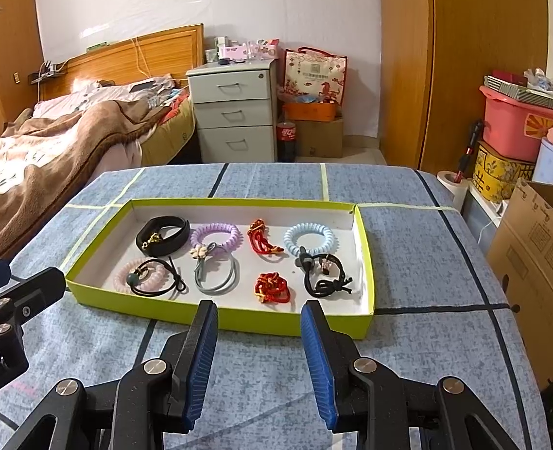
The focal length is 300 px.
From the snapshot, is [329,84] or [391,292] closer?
[391,292]

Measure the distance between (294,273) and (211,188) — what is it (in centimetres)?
20.4

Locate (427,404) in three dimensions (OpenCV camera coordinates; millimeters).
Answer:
(41, 47, 62)

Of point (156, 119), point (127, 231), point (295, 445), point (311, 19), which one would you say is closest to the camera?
point (295, 445)

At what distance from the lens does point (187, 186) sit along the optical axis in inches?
16.66

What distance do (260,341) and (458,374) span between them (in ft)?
0.530

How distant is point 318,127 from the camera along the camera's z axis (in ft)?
5.188

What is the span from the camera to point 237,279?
0.887ft

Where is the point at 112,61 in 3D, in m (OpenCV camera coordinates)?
(-1.051, -1.091, 1.538)

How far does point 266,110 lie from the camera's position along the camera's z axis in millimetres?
1328

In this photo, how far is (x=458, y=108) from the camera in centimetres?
86.7

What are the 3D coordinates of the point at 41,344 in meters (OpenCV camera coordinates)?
(-0.219, 0.111, 0.199)

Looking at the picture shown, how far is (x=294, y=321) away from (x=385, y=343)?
0.076m

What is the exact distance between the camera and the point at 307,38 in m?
1.479

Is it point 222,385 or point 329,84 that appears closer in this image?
point 222,385

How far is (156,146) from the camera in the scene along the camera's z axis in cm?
109.4

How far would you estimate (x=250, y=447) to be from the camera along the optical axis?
150mm

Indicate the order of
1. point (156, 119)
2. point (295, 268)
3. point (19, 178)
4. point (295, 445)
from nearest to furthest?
point (295, 445), point (295, 268), point (19, 178), point (156, 119)

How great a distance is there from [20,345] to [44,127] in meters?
1.834

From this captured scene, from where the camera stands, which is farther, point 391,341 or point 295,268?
point 295,268

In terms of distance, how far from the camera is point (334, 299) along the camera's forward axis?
249mm

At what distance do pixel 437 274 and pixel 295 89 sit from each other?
1.491 m

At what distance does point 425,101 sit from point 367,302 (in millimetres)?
965
